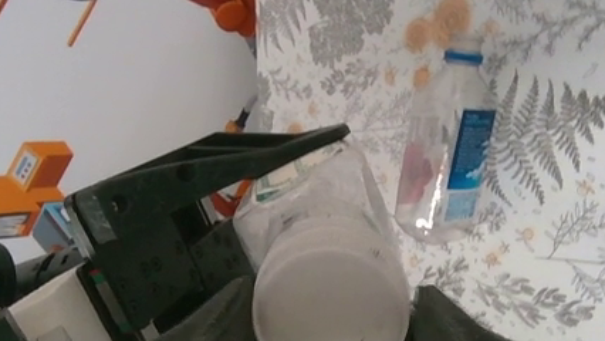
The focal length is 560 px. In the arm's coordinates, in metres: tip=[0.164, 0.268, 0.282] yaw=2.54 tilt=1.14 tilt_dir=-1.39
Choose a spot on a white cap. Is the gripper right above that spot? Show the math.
White cap: pixel (325, 289)
Spot straight below the gripper: (335, 294)
Gap right in the picture ≈ 0.011 m
Gap up in the picture ≈ 0.005 m
Picture right, in the arm's axes = (cos(yaw), sin(yaw)) = (cos(2.54), sin(2.54)) = (-0.824, 0.566)
Picture up, in the arm's axes = (-sin(yaw), cos(yaw)) = (-0.566, -0.824)
Move = gap right × picture right + gap up × picture up = 0.011 × (-0.824, 0.566) + 0.005 × (-0.566, -0.824) = (-0.012, 0.002) m
Goal = tip + move = (0.164, 0.268) + (-0.012, 0.002) = (0.152, 0.270) m
Length of the move = √((-0.012)² + 0.002²) = 0.012 m
Lined up (within 0.02 m)? 0.012 < 0.02, so yes
